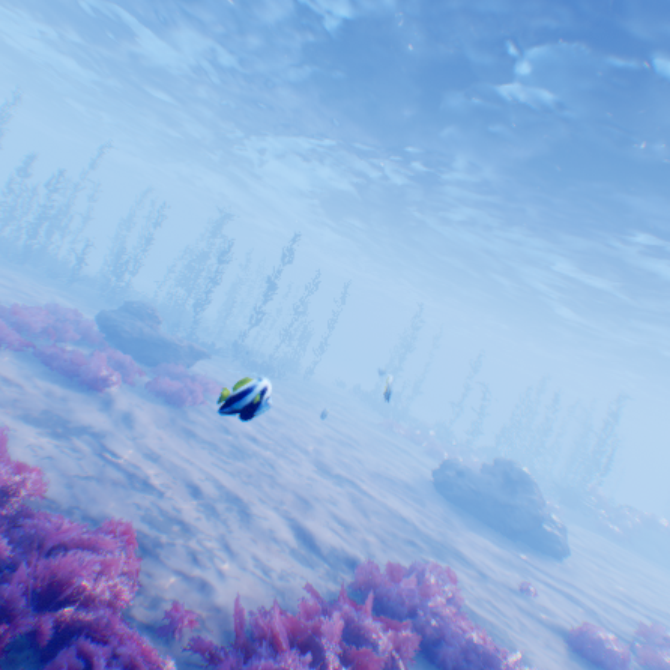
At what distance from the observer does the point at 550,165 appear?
17454 mm

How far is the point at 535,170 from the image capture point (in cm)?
1822

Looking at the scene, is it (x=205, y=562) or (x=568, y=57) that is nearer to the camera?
(x=205, y=562)

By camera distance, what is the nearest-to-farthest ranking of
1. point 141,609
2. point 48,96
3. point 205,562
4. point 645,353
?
point 141,609 < point 205,562 < point 645,353 < point 48,96

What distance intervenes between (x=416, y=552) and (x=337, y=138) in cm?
1916

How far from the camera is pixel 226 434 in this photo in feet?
43.2

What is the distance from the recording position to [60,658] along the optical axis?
422 centimetres

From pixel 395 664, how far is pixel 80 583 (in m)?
4.08

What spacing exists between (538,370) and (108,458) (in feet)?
261

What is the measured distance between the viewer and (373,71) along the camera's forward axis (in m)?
16.3

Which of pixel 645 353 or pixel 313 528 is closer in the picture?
pixel 313 528

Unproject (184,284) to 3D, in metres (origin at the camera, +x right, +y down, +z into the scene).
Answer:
(-9.78, -3.38, 30.74)

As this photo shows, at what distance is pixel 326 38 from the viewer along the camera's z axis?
1553 centimetres

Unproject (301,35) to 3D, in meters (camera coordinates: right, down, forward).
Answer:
(-1.19, -10.58, 15.97)

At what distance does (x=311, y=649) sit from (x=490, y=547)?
10365 mm

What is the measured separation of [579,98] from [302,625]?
14559mm

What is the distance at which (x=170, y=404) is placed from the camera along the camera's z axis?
530 inches

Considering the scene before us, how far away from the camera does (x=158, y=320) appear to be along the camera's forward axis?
18307 mm

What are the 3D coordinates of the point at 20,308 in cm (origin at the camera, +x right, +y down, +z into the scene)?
(-899, -80, 1356)

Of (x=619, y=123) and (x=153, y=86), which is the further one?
(x=153, y=86)

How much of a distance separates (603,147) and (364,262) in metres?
39.0

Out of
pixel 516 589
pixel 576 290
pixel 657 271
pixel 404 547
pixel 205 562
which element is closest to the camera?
pixel 205 562

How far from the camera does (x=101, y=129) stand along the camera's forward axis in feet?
153
